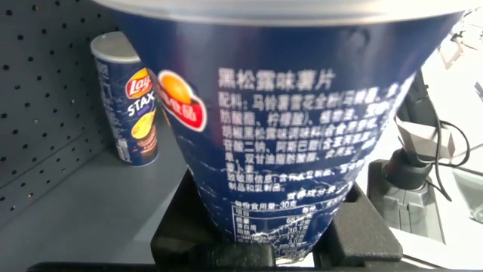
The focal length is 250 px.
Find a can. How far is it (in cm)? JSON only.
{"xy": [128, 94], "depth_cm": 32.7}
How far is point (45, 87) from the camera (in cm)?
30.9
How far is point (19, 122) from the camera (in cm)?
29.7
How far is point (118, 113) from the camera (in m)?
0.34
